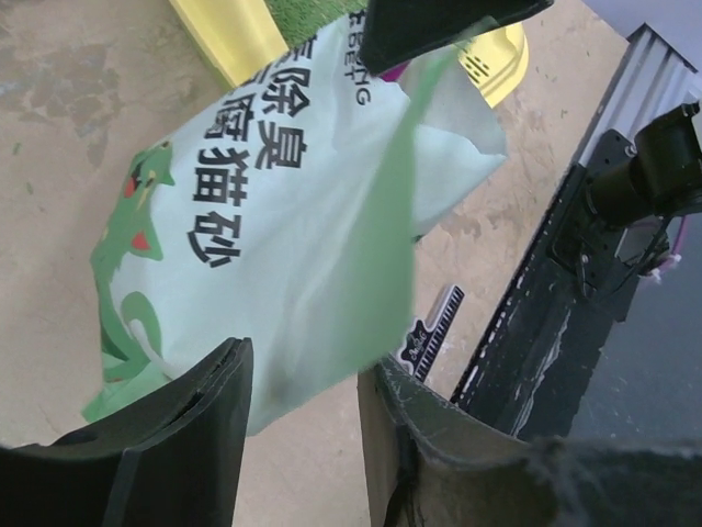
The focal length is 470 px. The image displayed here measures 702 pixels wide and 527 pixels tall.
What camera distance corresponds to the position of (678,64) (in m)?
0.661

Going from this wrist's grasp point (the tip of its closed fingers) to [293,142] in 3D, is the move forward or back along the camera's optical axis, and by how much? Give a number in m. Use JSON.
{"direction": "forward", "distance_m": 0.071}

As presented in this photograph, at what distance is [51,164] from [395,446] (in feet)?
1.290

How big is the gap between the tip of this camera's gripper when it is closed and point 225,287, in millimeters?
83

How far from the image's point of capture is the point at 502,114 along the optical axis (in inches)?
21.18

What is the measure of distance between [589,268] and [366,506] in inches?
13.03

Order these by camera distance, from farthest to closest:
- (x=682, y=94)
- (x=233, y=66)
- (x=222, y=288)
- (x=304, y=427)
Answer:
(x=682, y=94) > (x=304, y=427) > (x=233, y=66) > (x=222, y=288)

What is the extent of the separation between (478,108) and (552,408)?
0.340 metres

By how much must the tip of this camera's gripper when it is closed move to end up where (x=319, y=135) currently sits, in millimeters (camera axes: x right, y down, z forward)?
(0, -86, 71)

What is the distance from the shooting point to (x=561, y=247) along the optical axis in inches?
19.80

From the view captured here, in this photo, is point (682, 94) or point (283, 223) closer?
point (283, 223)

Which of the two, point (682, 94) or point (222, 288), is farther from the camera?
point (682, 94)

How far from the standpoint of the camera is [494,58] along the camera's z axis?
415mm

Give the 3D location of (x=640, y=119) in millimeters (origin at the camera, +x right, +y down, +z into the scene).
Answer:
(363, -181, 607)

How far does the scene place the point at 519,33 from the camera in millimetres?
419

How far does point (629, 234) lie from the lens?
539 mm

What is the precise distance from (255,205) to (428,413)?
15.4 cm

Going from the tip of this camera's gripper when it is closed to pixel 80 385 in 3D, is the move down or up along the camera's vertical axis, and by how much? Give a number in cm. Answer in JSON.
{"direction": "down", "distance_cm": 6.3}

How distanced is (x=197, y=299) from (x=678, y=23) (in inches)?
28.79

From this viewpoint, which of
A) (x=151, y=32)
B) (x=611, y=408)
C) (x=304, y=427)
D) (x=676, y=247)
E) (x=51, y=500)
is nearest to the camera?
(x=51, y=500)

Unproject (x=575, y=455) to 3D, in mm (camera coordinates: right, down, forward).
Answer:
(15, 13, 33)

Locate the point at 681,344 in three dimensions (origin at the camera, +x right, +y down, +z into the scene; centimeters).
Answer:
(36.0, 8.8, 52.7)

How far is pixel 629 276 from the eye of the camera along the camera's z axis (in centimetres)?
52.4

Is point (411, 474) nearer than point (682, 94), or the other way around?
point (411, 474)

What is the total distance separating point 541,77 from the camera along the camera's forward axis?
575 millimetres

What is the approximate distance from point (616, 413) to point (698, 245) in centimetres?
24.8

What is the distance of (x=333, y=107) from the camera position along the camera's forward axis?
21.9 centimetres
